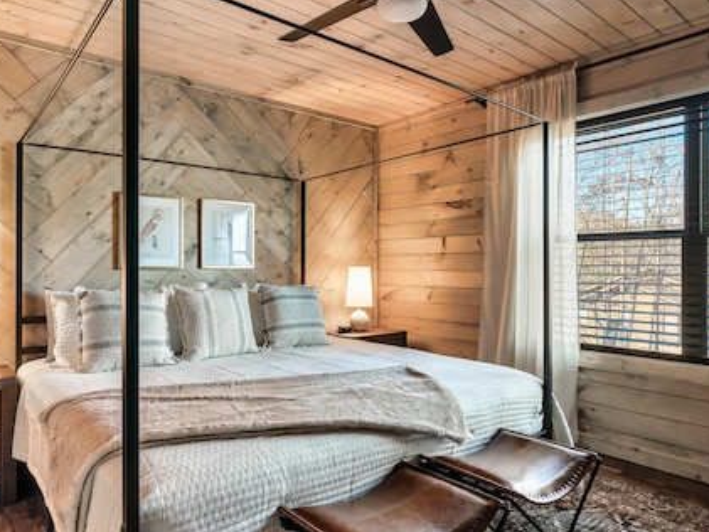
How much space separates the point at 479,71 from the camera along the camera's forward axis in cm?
349

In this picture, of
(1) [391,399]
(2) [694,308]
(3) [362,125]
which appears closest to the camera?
(1) [391,399]

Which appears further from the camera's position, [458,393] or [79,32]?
[79,32]

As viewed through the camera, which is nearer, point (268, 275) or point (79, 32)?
point (79, 32)

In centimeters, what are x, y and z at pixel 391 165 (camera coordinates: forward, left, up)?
(459, -32, 88)

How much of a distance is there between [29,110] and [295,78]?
1626mm

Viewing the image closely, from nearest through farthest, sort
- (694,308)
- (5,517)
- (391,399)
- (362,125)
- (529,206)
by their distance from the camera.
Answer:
(391,399) → (5,517) → (694,308) → (529,206) → (362,125)

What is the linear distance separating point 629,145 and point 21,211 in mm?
3535

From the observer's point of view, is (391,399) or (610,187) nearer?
(391,399)

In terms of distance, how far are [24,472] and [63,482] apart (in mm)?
1344

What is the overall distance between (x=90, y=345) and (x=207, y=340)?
61 centimetres

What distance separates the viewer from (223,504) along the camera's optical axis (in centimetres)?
135

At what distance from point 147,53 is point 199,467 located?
2.71 meters

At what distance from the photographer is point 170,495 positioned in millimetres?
1285

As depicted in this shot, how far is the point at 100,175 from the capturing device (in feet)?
10.6

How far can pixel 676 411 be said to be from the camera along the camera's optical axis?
2888mm

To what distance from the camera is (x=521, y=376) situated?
2528 mm

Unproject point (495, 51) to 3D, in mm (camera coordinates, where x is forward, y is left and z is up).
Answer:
(3153, -849, 1289)

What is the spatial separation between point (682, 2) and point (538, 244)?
1.47 m

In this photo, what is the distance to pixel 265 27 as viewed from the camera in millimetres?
2835

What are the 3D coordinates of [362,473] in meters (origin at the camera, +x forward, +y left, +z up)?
(1.71, -0.03, -0.69)

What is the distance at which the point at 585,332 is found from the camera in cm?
331

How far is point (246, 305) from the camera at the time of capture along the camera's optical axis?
3218 millimetres
